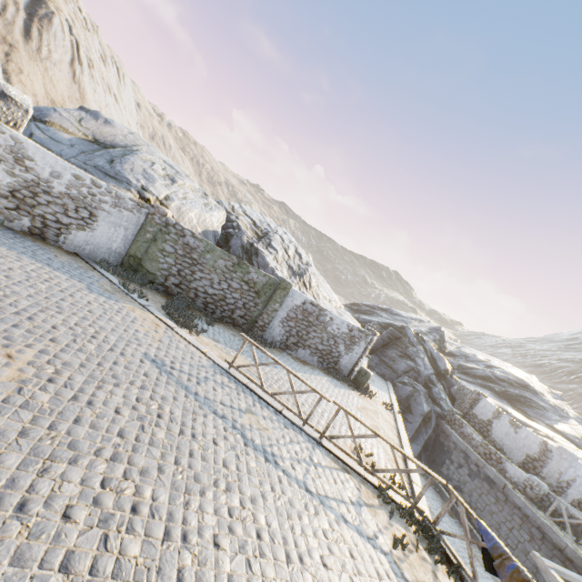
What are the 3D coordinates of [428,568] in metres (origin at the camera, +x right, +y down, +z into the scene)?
(2.92, 5.89, 6.17)

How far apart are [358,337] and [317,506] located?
34.7 feet

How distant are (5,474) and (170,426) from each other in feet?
8.30

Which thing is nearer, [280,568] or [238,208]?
[280,568]

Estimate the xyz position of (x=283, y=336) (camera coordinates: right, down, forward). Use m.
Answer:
(-0.39, 2.28, 14.77)

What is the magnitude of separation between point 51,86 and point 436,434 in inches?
1729

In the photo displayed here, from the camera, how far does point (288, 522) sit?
5.25 m

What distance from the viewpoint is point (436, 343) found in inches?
1219

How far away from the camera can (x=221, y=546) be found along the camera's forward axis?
166 inches

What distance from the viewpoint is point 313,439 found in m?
8.41

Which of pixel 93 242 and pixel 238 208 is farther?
pixel 238 208

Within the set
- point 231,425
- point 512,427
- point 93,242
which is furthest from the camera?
point 512,427

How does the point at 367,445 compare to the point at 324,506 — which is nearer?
the point at 324,506

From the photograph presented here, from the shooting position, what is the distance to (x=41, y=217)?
34.4ft

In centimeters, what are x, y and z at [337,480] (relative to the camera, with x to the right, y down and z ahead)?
(117, 473, 725)

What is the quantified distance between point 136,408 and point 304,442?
449cm

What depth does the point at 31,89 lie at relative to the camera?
24438mm

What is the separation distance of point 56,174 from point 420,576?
15326 millimetres

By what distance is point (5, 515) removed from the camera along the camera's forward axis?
3.21 meters

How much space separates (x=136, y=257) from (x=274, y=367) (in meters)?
7.32

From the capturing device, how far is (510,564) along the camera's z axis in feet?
19.4

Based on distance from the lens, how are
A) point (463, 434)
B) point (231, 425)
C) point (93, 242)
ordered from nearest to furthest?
point (231, 425)
point (93, 242)
point (463, 434)

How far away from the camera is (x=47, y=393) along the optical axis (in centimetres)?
493
